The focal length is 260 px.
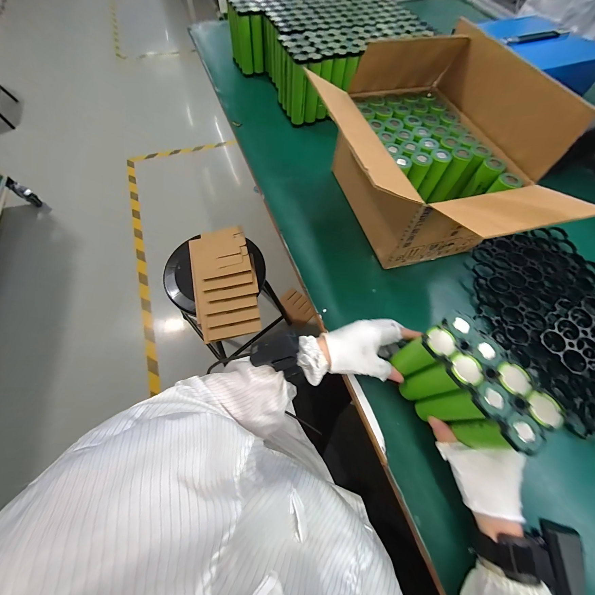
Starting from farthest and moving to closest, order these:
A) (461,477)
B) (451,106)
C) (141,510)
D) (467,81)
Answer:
(451,106)
(467,81)
(461,477)
(141,510)

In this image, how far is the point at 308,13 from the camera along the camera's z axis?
683 mm

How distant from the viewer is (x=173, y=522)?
0.509 feet

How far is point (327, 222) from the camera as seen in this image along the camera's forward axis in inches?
22.83

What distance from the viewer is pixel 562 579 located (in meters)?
0.251

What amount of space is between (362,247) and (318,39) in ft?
1.721

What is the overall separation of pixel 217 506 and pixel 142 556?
0.150 feet

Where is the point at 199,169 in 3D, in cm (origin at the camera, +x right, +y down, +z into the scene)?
(-66.8, -87.0, 174.1)

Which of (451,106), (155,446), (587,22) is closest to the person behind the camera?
(155,446)

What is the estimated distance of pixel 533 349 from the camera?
40.5 centimetres

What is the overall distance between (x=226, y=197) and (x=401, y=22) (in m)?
1.342

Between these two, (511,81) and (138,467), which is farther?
(511,81)

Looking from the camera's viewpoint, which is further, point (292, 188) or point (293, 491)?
point (292, 188)

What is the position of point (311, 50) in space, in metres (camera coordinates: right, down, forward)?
(0.032, -0.565, 0.583)

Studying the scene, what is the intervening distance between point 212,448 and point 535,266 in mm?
584

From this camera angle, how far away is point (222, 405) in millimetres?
345

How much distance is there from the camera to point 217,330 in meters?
0.675

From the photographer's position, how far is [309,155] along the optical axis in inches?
26.25

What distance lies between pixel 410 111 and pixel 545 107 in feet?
0.635

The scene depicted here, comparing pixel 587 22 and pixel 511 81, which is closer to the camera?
pixel 511 81

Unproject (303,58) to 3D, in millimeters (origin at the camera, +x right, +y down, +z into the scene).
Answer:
(12, -532, 567)

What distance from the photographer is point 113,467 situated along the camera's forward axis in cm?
17.2

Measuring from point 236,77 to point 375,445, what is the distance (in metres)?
1.035
